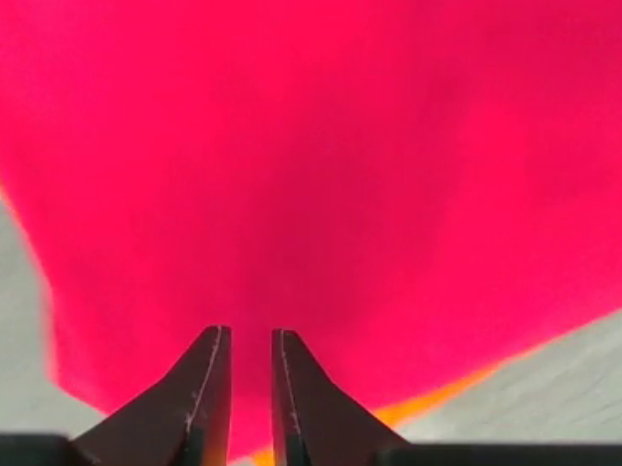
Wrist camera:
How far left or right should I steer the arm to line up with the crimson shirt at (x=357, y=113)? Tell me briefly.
3.0 cm right to line up with the crimson shirt at (x=357, y=113).
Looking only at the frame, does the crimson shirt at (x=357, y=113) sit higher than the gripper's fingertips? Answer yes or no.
Yes.
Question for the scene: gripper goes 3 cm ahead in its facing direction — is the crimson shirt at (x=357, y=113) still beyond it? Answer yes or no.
Yes
